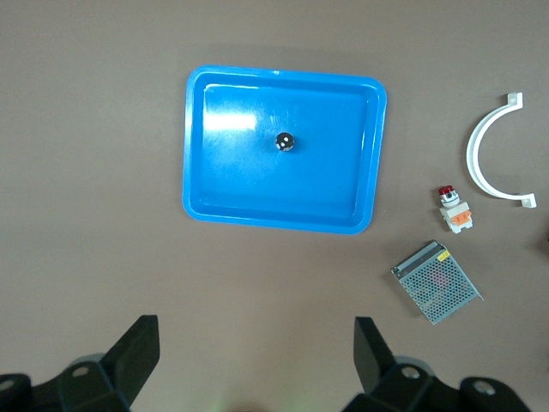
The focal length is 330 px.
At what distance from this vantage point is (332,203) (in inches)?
23.75

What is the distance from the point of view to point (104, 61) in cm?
57.6

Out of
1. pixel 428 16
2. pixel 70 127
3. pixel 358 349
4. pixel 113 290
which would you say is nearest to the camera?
pixel 358 349

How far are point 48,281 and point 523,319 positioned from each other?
927mm

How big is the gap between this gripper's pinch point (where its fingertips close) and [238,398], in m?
0.618

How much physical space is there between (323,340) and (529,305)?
39.4cm

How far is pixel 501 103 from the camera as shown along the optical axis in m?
0.562

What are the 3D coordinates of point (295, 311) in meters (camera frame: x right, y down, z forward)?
(0.036, 0.197, 0.644)

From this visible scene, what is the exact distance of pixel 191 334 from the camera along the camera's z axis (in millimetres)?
662

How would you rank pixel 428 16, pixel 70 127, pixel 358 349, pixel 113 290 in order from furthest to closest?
1. pixel 113 290
2. pixel 70 127
3. pixel 428 16
4. pixel 358 349

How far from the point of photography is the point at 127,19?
563mm

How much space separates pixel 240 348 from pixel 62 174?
1.566 ft

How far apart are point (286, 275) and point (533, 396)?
549mm

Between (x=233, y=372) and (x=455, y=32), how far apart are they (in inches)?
29.28

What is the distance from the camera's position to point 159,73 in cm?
57.6

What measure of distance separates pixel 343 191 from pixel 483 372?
46.0 cm

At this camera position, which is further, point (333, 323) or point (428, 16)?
point (333, 323)

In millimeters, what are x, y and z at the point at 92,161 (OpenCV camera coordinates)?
(-341, -88, 608)

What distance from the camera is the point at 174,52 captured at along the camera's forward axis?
22.42 inches

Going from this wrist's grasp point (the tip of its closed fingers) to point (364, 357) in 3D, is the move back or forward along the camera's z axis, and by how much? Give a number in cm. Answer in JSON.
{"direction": "back", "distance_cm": 3.1}

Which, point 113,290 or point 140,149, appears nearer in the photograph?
point 140,149

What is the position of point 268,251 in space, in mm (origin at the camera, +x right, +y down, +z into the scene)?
(-16, 79, 625)

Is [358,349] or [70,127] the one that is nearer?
[358,349]

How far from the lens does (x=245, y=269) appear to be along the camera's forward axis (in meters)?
0.633

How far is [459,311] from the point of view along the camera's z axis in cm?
63.1

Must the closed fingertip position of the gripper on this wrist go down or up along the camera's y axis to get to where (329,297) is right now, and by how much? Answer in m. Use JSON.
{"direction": "down", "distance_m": 0.106}

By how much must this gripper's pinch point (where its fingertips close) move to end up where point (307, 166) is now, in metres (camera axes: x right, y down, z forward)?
(0.064, -0.138, 0.430)
